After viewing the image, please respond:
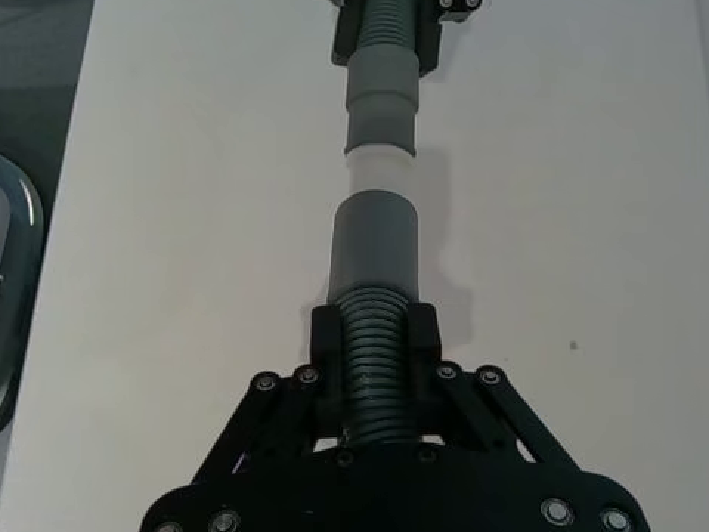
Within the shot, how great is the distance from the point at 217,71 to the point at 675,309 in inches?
13.27

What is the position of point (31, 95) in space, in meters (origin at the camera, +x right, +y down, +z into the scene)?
(-0.659, -0.349, 1.163)

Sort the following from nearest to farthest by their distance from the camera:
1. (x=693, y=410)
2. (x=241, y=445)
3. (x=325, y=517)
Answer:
(x=325, y=517)
(x=241, y=445)
(x=693, y=410)

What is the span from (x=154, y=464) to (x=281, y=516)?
204mm

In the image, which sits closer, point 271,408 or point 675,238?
point 271,408

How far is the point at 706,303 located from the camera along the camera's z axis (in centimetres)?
39.6

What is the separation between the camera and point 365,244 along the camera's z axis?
0.579 feet

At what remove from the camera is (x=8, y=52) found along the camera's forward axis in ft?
3.85

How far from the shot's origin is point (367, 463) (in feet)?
0.39

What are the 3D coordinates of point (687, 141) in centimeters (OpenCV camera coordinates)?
(24.5, -9.2, 42.2)

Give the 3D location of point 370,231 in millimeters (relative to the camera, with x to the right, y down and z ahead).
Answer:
(5, -11, 178)

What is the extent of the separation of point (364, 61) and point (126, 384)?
19.9cm

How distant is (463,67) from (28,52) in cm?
113.3

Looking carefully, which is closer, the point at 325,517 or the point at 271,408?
the point at 325,517

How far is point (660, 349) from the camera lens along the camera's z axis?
1.250 feet

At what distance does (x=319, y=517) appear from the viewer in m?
0.11

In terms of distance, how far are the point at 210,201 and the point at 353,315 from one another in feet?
0.63

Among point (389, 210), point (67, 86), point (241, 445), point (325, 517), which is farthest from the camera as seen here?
point (67, 86)

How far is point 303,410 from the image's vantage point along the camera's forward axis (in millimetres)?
145

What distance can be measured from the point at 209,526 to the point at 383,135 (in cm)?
13.4

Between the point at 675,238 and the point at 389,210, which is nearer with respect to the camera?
the point at 389,210

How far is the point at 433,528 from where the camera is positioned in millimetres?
107

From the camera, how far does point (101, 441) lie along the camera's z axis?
28.4cm
